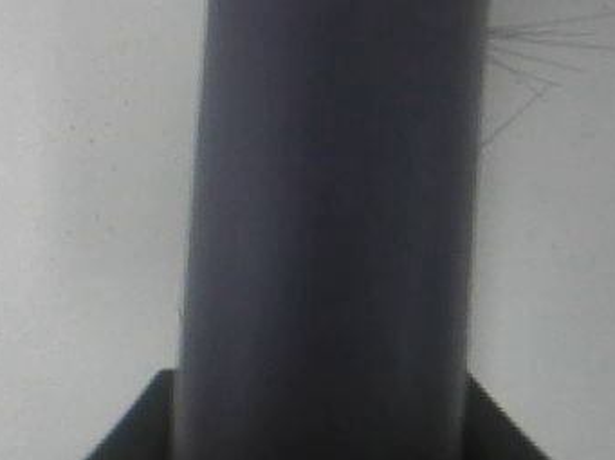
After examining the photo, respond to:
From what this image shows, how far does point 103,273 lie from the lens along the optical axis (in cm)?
21.0

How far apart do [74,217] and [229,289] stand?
124 mm

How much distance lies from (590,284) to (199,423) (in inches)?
5.98

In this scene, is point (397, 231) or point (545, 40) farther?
point (545, 40)

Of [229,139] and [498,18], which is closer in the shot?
[229,139]

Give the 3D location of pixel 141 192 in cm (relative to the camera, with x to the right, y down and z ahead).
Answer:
(-3.8, -0.9, 20.8)

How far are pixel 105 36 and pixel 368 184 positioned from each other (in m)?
0.128

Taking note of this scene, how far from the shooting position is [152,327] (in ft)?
0.699

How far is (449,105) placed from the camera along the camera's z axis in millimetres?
97

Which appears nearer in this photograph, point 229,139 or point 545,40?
point 229,139

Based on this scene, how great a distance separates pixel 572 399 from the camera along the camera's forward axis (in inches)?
8.90

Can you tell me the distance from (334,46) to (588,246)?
14.7cm

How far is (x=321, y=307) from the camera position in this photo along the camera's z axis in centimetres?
8.9

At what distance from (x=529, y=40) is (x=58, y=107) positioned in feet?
0.360

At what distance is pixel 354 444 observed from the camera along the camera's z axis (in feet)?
0.294

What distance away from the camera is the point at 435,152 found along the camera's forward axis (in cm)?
9.5

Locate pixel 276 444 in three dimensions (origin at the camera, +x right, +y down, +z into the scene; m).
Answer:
(-0.003, 0.021, 0.089)

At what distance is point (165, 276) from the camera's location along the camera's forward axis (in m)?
0.211

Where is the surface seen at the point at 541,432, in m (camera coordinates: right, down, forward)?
(0.058, 0.050, 0.227)

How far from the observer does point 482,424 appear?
10.1 cm
